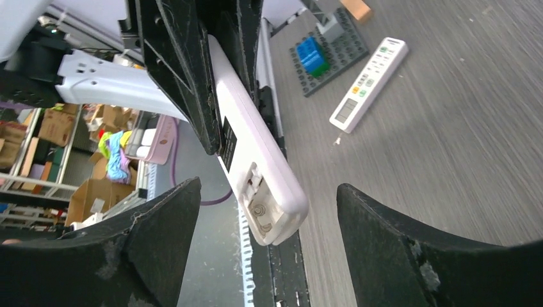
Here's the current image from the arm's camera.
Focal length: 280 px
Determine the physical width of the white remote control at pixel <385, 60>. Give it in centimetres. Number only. 3.8
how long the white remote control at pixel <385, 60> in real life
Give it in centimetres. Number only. 14.7
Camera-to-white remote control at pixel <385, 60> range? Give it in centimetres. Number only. 39.1
